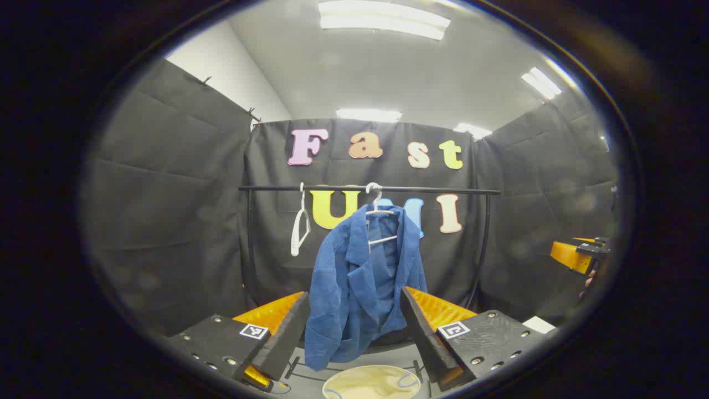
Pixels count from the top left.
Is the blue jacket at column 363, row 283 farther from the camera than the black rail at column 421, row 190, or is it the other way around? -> black rail
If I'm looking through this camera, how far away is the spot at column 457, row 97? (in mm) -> 1879
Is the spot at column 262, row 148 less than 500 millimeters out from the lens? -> nope
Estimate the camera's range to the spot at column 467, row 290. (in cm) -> 106.1
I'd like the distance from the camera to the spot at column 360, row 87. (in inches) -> 83.7
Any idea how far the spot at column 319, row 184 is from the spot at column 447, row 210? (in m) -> 1.001
